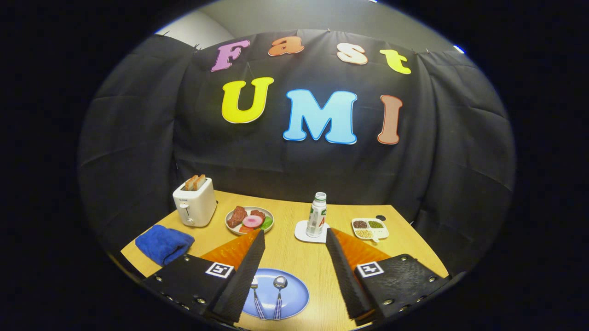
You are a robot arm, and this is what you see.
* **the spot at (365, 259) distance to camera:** 73 millimetres
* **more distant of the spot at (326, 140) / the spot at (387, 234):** The spot at (326, 140)
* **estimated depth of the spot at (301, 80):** 616 millimetres
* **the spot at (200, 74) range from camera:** 623 millimetres
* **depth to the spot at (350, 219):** 635 millimetres
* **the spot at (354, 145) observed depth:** 684 millimetres
